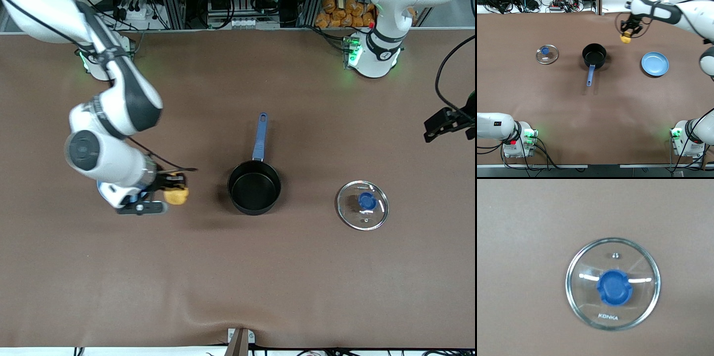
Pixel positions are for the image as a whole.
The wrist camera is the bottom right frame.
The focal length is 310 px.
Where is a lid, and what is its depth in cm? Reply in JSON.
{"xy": [612, 283], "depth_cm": 51.6}
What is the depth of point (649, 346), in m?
0.594
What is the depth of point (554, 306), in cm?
58.0
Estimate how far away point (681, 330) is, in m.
0.590
